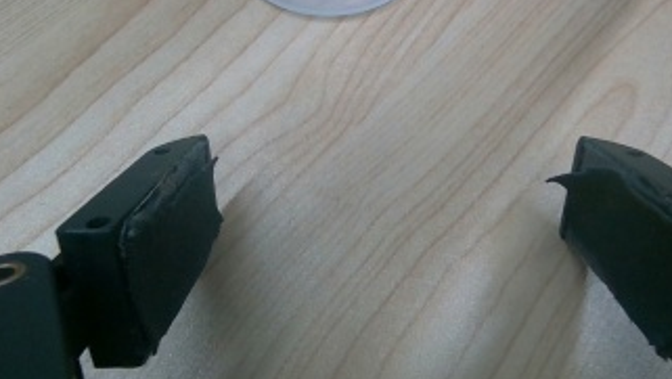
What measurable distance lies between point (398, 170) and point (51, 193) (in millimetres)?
81

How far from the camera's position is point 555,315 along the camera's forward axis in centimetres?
9.3

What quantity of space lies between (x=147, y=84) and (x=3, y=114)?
0.036m

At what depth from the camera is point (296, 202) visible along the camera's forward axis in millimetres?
105

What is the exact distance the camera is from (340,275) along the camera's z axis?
0.321ft

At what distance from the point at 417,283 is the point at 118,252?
5.9 cm

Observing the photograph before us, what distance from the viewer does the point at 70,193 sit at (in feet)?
0.354

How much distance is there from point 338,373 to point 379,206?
0.119ft

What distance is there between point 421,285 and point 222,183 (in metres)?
0.051

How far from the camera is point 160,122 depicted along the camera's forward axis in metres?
0.114

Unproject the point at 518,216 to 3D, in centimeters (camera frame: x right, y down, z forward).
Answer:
(4.1, 0.6, 10.1)

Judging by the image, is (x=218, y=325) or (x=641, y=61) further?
(x=641, y=61)

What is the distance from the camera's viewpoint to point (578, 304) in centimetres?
9.4

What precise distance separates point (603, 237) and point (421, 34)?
0.071 meters

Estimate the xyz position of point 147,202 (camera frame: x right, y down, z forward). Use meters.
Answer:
(-0.028, 0.002, 0.070)

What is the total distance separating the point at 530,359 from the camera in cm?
9.0

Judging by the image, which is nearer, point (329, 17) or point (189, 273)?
point (189, 273)

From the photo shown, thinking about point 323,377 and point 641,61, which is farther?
point 641,61

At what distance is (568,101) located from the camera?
112 mm

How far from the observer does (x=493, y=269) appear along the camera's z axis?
0.097 metres

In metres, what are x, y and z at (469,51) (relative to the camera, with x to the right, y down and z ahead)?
(0.036, -0.037, 0.119)
